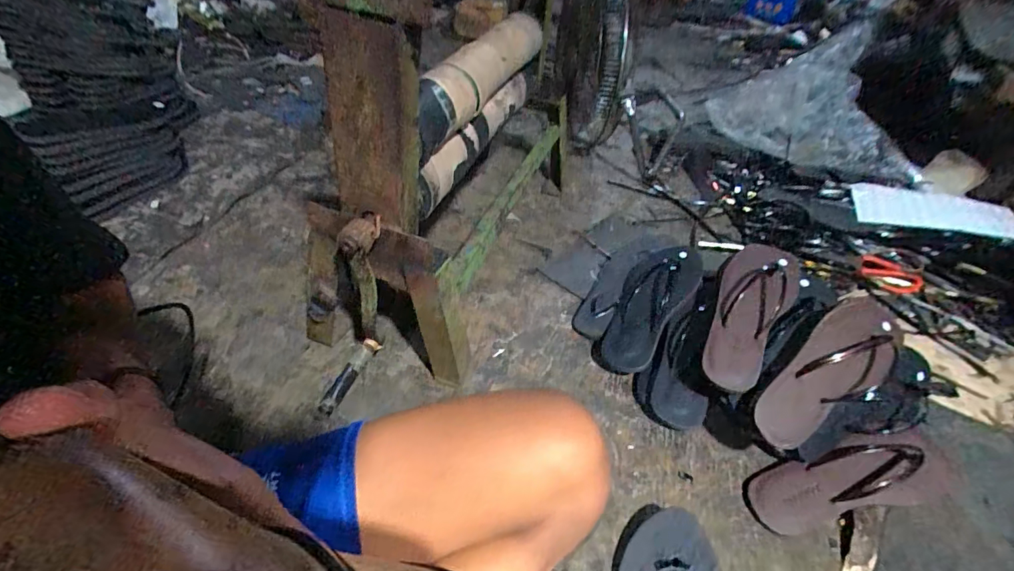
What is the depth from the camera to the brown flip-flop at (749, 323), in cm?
62.5
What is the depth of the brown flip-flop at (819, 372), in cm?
56.4
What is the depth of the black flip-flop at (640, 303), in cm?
73.1
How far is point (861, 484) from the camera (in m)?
0.525
